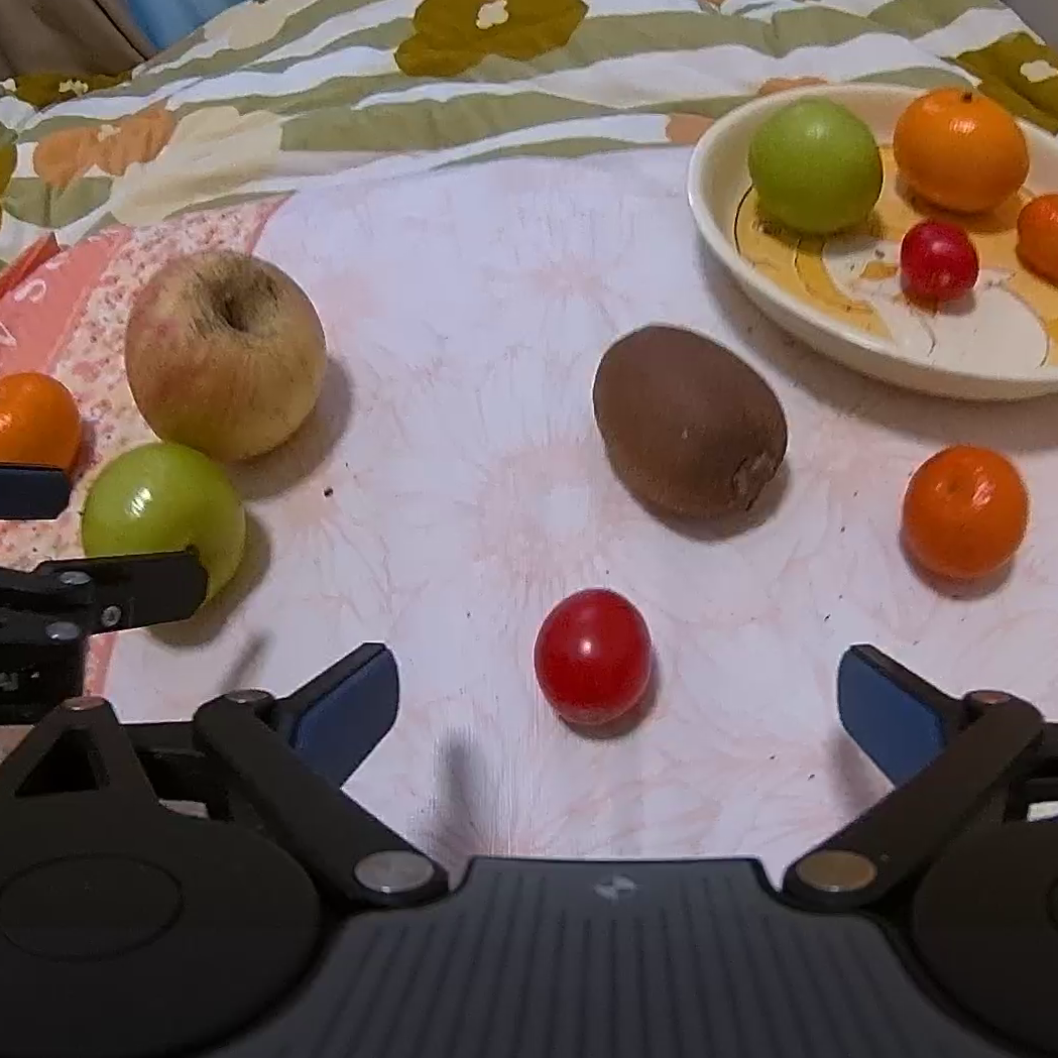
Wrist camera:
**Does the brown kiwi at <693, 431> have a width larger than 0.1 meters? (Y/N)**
N

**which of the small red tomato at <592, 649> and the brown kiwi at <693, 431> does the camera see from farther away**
The brown kiwi is further away.

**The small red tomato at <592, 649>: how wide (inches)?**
I'd say 1.1 inches.

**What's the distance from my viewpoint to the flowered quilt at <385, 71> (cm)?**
Around 82.1 centimeters.

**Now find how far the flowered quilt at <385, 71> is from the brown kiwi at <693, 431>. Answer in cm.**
85.6 centimeters

